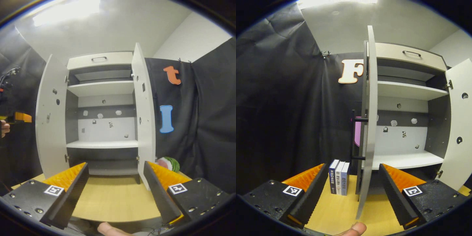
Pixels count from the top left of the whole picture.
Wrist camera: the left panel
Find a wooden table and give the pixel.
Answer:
(111, 200)

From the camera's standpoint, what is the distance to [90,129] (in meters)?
0.904

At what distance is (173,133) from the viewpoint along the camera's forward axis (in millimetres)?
965

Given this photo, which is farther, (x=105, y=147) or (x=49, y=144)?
(x=105, y=147)

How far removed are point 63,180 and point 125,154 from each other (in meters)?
0.899

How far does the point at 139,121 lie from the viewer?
564mm

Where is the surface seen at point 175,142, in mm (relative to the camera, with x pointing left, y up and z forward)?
(-615, -292, 962)

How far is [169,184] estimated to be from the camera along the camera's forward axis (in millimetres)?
83

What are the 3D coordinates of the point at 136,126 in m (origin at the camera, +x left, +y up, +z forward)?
(-0.142, -0.070, 0.803)

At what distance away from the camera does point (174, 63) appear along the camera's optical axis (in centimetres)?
96.1

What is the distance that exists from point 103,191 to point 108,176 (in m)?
0.213

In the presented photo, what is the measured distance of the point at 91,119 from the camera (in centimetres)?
90.9

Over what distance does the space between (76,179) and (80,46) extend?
2.325 meters

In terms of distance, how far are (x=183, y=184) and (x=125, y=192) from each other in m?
0.609

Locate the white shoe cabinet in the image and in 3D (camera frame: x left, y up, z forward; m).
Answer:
(102, 98), at (0.142, 0.196, 0.919)

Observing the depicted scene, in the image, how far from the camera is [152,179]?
0.348 ft

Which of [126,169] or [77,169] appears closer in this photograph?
[77,169]

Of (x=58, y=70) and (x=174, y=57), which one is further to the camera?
(x=174, y=57)

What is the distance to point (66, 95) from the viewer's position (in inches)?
26.70
